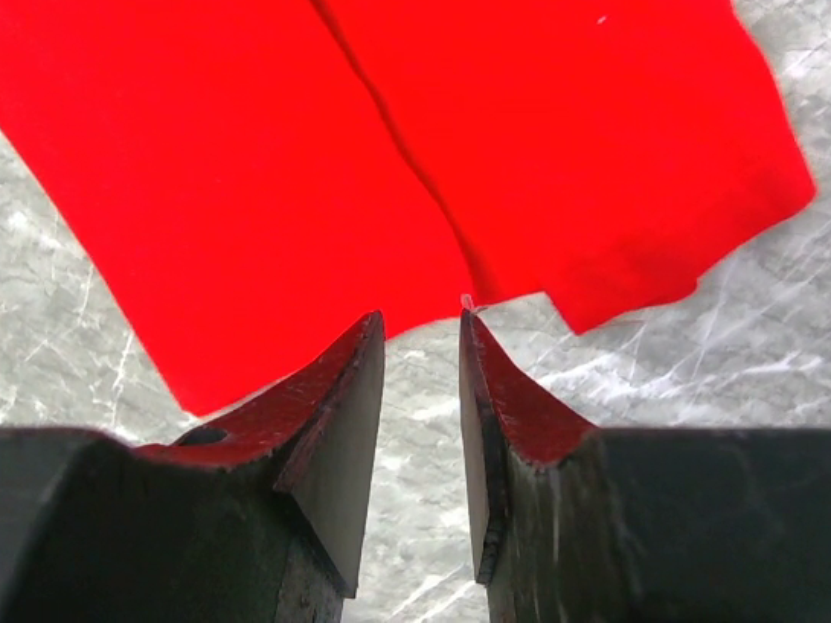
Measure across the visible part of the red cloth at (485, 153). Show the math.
Actual size ~ 27.8 cm
Edge pixels: (20, 153), (799, 153)
Apparent size = 799 - 20 = 779 px
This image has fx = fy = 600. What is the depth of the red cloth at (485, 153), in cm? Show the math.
Distance = focal length * actual size / apparent size = 600 * 27.8 / 779 = 21.4 cm
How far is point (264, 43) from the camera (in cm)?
20.0
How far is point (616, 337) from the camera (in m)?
0.224
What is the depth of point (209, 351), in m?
0.243
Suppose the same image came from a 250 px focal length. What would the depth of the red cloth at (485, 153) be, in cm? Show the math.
Distance = focal length * actual size / apparent size = 250 * 27.8 / 779 = 8.9 cm
